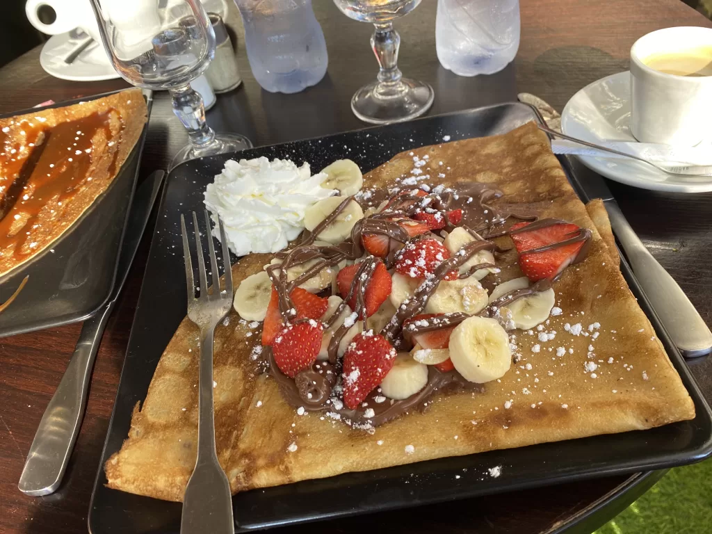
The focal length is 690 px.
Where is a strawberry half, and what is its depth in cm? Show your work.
Location: (545, 257)
Endpoints: (519, 258), (584, 240)
Apparent size = √((584 − 519)² + (258 − 240)²) = 67 px
Actual size ≈ 3.4 cm
Depth = focal length × actual size / apparent size = 690 × 3.4 / 67 = 35.0 cm
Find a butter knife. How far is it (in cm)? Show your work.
Location: (81, 366)
Endpoints: (32, 495), (160, 170)
Apparent size = √((160 − 32)² + (495 − 170)²) = 349 px
Actual size ≈ 18.4 cm
Depth = focal length × actual size / apparent size = 690 × 18.4 / 349 = 36.4 cm
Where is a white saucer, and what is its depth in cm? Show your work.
Location: (80, 65)
Endpoints: (39, 52), (118, 75)
Apparent size = √((118 − 39)² + (75 − 52)²) = 82 px
Actual size ≈ 7.7 cm
Depth = focal length × actual size / apparent size = 690 × 7.7 / 82 = 64.8 cm
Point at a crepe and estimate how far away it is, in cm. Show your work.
Location: (450, 418)
Endpoints: (109, 461), (634, 302)
Apparent size = √((634 − 109)² + (461 − 302)²) = 549 px
Actual size ≈ 25.7 cm
Depth = focal length × actual size / apparent size = 690 × 25.7 / 549 = 32.3 cm
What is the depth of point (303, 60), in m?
0.556
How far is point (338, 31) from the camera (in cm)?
64.0
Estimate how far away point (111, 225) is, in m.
0.444
